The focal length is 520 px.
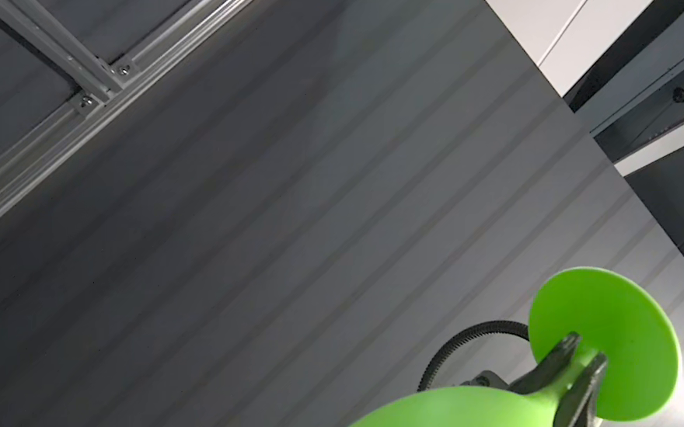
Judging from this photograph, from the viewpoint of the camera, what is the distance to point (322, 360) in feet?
2.41

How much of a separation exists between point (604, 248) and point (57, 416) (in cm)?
79.4

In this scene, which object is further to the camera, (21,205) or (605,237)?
(21,205)

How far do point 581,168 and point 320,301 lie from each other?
42.8 cm

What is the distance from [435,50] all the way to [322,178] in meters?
0.24

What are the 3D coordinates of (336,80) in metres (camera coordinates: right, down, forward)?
(0.001, -0.170, 0.794)

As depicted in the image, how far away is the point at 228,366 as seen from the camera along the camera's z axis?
73.9cm

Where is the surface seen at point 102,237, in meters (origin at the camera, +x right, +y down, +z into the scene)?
(-0.310, 0.038, 0.775)

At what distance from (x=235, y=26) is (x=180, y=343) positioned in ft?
1.36

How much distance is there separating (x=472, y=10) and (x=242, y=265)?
478 millimetres

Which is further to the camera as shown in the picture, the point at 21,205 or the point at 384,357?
the point at 21,205

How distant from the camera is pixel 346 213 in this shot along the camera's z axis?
0.76 meters

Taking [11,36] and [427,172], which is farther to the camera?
[427,172]

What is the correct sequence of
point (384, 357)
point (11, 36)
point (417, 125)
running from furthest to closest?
point (417, 125)
point (384, 357)
point (11, 36)

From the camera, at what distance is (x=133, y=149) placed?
79.2 centimetres

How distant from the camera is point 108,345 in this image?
2.467 feet

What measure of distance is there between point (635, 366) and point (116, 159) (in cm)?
72.1

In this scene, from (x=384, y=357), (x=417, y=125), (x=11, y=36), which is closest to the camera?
(x=11, y=36)

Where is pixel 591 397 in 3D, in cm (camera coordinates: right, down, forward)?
(11.9, 8.1, 22.3)

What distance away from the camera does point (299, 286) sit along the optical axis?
29.57 inches

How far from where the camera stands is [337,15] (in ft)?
2.65

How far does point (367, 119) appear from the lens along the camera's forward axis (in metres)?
0.78

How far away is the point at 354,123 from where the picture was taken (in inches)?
30.84
